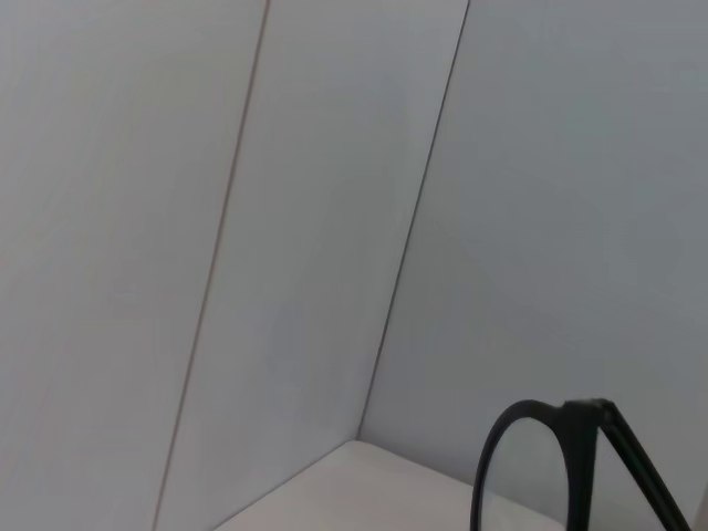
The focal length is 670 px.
depth order the spot at (605, 499) vs the spot at (170, 502) - farther:
spot at (605, 499)
range to the spot at (187, 329) (centimetres):
45.4
the spot at (501, 321) depth from viewpoint (centimetres):
79.1
more distant of the spot at (462, 158) / the spot at (276, 330):
spot at (462, 158)
the spot at (450, 220) depth estimate (centimetres):
80.4
straight-line distance the spot at (170, 502) to the spot at (462, 158) (centimetres):
50.0
direct distance the spot at (450, 220)–the spot at (605, 499) (centimetres):
35.6
